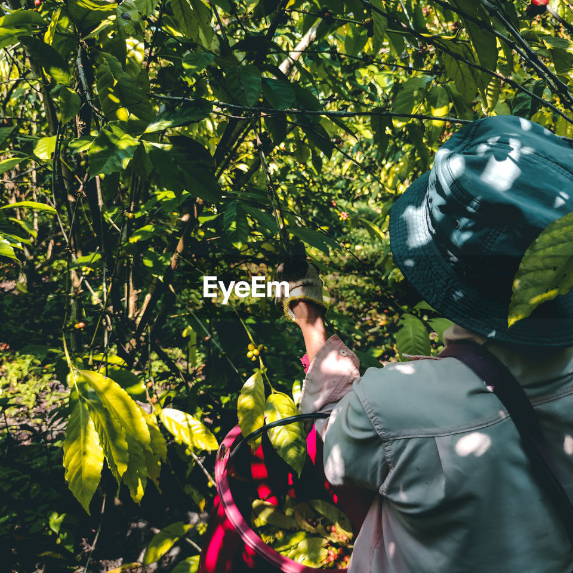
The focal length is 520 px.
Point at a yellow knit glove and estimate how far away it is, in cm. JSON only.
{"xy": [299, 285], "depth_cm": 96.0}
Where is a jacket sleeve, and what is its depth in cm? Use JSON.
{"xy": [343, 419], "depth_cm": 66.9}
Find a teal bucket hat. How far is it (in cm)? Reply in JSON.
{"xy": [498, 230], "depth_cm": 55.7}
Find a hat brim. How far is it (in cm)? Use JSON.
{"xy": [483, 307], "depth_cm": 61.0}
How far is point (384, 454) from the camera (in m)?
0.624
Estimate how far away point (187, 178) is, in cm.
80.2
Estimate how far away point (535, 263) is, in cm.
40.4
